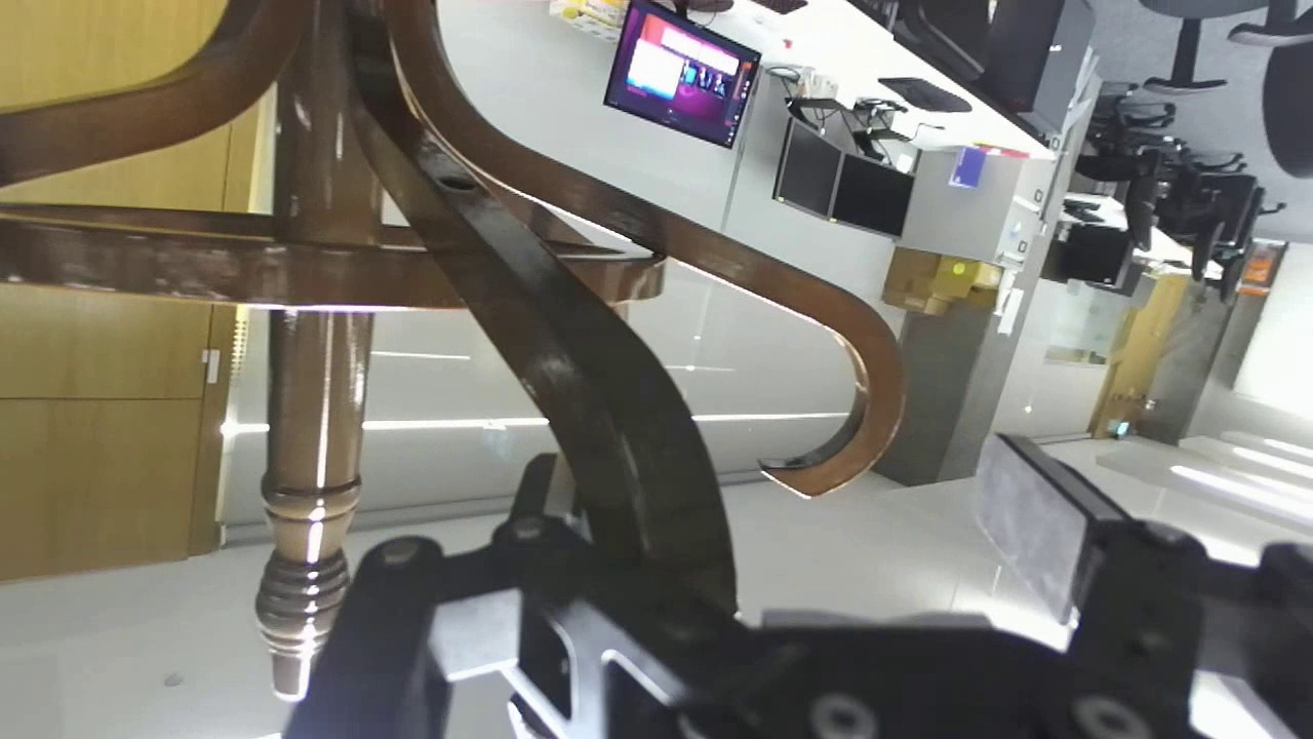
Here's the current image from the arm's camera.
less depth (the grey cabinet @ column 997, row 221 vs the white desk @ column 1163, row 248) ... grey cabinet
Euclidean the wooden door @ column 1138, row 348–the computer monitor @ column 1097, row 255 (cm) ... 156.6
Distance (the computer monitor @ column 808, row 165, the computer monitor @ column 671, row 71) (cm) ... 104.4
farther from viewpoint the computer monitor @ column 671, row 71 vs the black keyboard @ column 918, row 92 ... black keyboard
